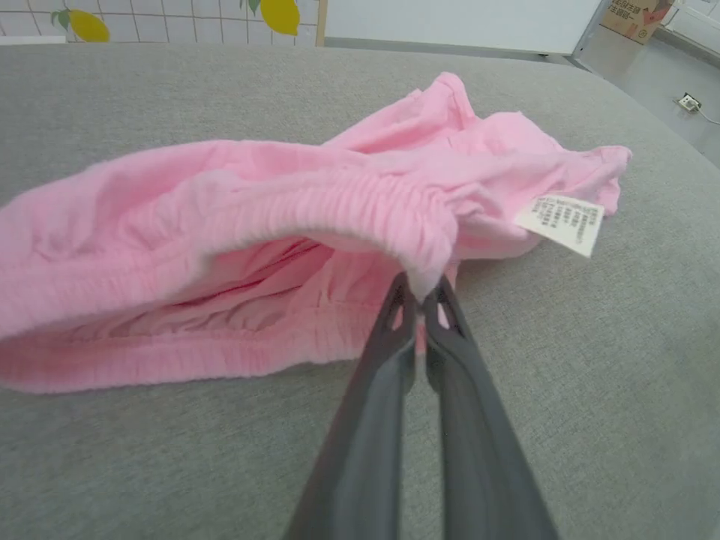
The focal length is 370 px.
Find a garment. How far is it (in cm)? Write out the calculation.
Location: (251, 301)
Edge pixels: (262, 142), (319, 361)
Size in the image = sqrt((319 - 262)**2 + (361 - 142)**2) = 226 px
Physical size ~ 10.0 cm
Depth = focal length * physical size / size in the image = 370 * 10.0 / 226 = 16.4 cm
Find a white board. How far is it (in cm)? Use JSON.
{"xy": [524, 25], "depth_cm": 128.9}
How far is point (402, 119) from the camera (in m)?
0.248
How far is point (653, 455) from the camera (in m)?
0.198
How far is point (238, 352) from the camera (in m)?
0.149
